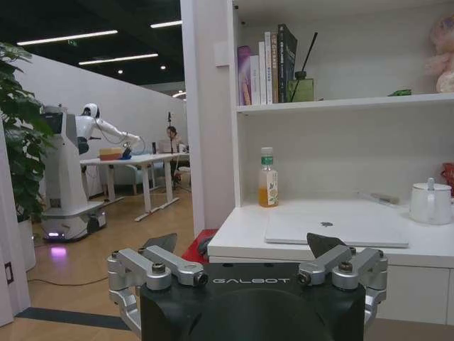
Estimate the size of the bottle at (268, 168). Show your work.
Real size ≈ 20.1 cm
Opposite edges: (268, 147), (268, 207)
Apparent size = 207 − 147 = 60 px
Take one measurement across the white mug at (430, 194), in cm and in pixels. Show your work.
Real size ≈ 12.3 cm
Opposite edges: (430, 177), (430, 224)
Apparent size = 224 − 177 = 47 px
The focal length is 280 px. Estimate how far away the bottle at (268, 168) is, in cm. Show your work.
Distance from the camera = focal length × real size ÷ apparent size = 280 × 20.1 ÷ 60 = 93.8 cm
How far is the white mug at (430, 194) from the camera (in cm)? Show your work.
Distance from the camera = focal length × real size ÷ apparent size = 280 × 12.3 ÷ 47 = 73.3 cm
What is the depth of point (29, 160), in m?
2.17
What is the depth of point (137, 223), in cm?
333.9
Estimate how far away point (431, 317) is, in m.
0.56
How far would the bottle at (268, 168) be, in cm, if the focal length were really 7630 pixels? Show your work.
Distance from the camera = focal length × real size ÷ apparent size = 7630 × 20.1 ÷ 60 = 2556.1 cm
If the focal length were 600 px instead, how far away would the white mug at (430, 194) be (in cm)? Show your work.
Distance from the camera = focal length × real size ÷ apparent size = 600 × 12.3 ÷ 47 = 157.0 cm
